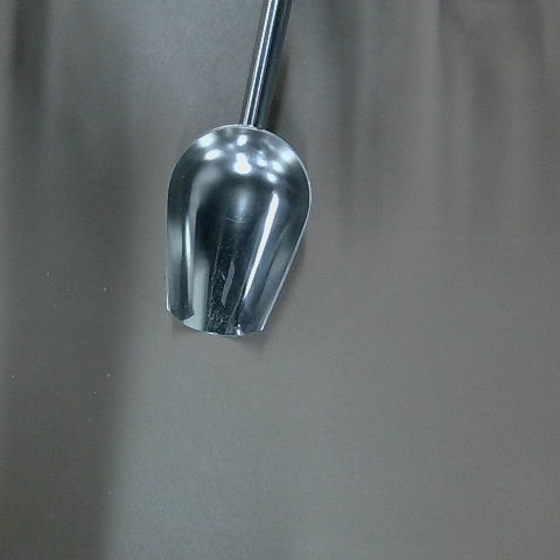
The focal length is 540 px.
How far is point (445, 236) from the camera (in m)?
0.40
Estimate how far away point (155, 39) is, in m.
0.40
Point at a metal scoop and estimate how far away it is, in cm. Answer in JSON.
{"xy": [235, 238], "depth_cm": 37.4}
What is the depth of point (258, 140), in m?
0.35
